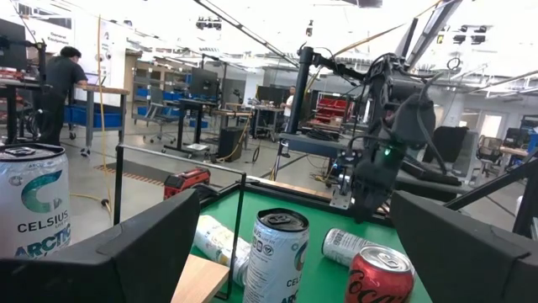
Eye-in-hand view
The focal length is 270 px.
Specify the displacement of the fingertips to the red can at x=380, y=283, resolved along the gripper's left-right, up-down and forward-back axes. Answer in inches. Roughly is fine.
4 in to the right, then 6 in down, then 5 in forward
Specify the displacement of the fingertips to the black-topped can at x=281, y=225, resolved along the gripper's left-right, up-down and forward-back axes. Answer in inches. Roughly is fine.
0 in to the left, then 4 in down, then 5 in forward
